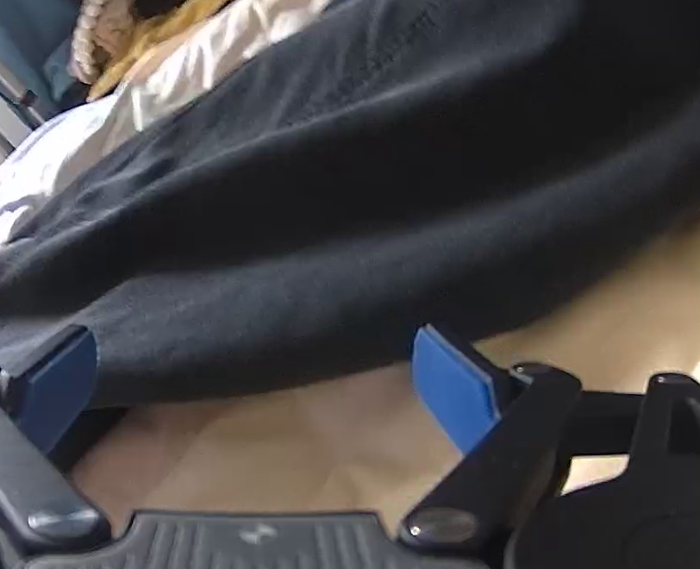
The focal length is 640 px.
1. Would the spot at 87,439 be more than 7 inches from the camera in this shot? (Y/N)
Y
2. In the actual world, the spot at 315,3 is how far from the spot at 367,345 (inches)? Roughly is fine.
roughly 13 inches
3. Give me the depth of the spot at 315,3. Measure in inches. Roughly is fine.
roughly 18 inches
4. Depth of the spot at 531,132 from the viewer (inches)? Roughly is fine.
roughly 9 inches
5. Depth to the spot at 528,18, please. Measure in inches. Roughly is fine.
roughly 9 inches
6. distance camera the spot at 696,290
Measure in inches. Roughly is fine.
roughly 8 inches
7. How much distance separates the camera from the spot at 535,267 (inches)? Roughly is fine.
roughly 8 inches
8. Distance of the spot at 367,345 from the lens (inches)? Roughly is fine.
roughly 9 inches
